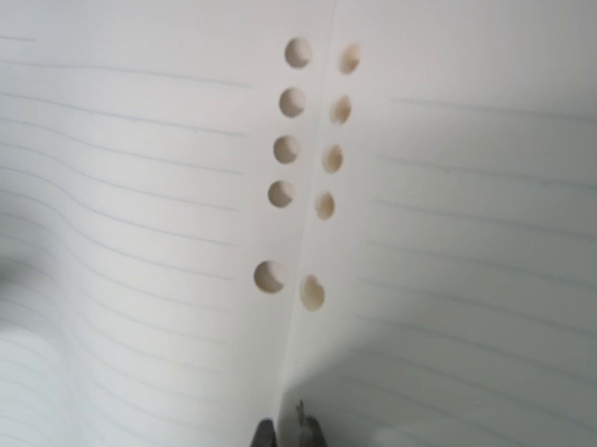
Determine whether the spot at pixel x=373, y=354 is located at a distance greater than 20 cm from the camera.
no
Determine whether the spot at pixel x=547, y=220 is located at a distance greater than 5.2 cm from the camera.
yes
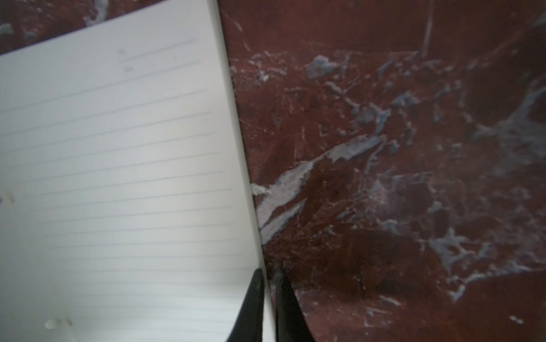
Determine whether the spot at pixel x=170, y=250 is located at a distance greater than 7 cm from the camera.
yes
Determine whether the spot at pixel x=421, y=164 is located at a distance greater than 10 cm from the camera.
no
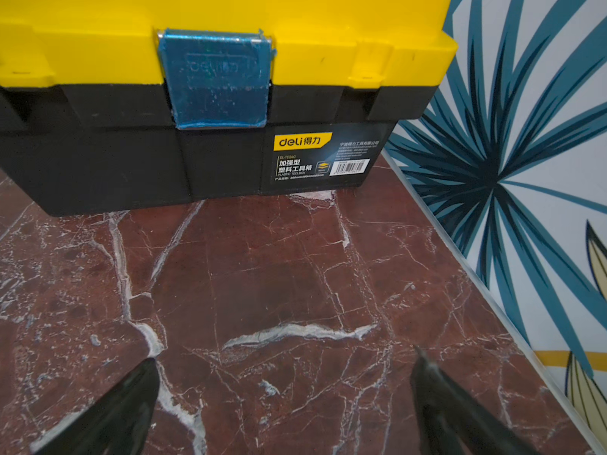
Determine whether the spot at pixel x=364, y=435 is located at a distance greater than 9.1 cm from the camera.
yes
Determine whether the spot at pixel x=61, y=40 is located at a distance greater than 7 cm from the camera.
yes
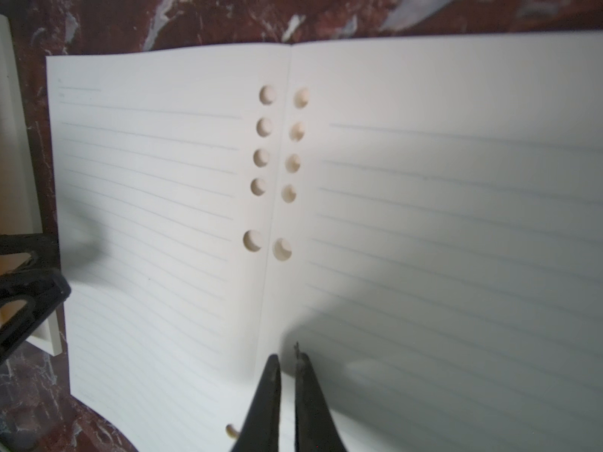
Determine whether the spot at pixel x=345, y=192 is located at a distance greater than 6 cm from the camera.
yes
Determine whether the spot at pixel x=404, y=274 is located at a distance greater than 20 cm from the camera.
no
